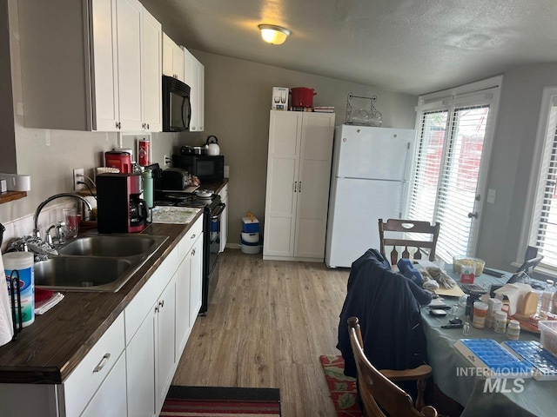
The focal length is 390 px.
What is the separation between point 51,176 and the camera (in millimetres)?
2014

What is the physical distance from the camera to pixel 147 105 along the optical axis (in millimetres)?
2564

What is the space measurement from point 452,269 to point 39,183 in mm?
2299

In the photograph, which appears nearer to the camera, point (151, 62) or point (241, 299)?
point (151, 62)

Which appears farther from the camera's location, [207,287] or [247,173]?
[247,173]

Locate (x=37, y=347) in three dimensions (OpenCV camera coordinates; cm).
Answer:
(-64, 37, 104)

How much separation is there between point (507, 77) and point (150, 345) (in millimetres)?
3037

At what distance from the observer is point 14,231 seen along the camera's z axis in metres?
1.71

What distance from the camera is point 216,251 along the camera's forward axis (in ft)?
11.7

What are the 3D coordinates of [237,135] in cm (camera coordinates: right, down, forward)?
(-53, -94, 504)

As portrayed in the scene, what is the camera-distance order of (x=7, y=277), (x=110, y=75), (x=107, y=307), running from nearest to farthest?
(x=7, y=277)
(x=107, y=307)
(x=110, y=75)

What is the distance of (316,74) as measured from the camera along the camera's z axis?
484 cm

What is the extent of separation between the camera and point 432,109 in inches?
172

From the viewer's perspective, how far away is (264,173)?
5129mm

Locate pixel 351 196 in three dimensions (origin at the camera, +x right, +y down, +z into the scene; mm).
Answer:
(818, -132, 4395)

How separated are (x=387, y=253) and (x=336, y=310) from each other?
4.79 feet

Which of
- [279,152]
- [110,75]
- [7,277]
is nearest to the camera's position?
[7,277]

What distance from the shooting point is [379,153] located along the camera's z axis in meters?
4.34

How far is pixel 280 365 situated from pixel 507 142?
2.32m

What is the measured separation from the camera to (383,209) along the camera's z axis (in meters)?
4.46

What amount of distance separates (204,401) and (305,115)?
3175mm

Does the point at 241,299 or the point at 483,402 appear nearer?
the point at 483,402

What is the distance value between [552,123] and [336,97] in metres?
2.68
